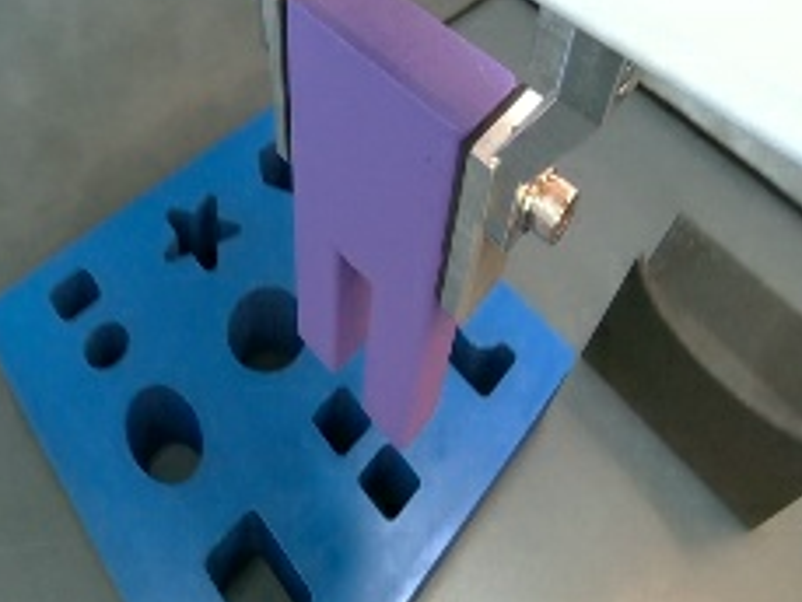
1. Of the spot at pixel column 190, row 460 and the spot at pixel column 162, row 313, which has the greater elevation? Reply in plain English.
It's the spot at pixel column 162, row 313.
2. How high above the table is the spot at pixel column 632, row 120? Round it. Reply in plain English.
Its height is 0cm.
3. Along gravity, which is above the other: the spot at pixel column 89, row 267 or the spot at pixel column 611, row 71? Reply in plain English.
The spot at pixel column 611, row 71 is higher.
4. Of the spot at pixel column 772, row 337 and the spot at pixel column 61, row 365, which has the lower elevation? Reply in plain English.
The spot at pixel column 772, row 337 is lower.
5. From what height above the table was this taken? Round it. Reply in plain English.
The camera is at 29cm.
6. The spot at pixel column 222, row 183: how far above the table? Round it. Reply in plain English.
Its height is 5cm.
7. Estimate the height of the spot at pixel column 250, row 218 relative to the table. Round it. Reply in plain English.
It's 5cm up.
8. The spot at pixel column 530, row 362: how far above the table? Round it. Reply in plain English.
It's 5cm up.
